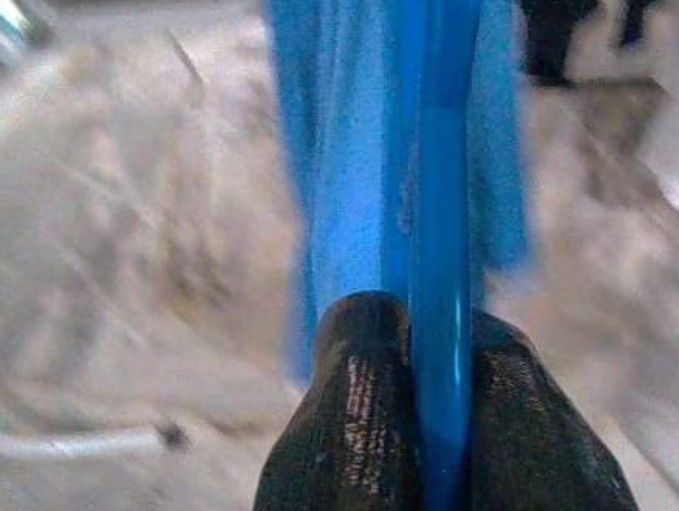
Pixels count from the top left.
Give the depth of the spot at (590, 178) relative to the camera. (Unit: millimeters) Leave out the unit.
1123

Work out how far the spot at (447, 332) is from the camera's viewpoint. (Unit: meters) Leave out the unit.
0.067

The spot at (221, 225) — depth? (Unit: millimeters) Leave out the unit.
1191

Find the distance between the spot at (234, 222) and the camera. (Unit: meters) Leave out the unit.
1.188

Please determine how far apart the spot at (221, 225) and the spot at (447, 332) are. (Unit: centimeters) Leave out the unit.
115.0

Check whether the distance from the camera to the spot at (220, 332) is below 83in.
Yes

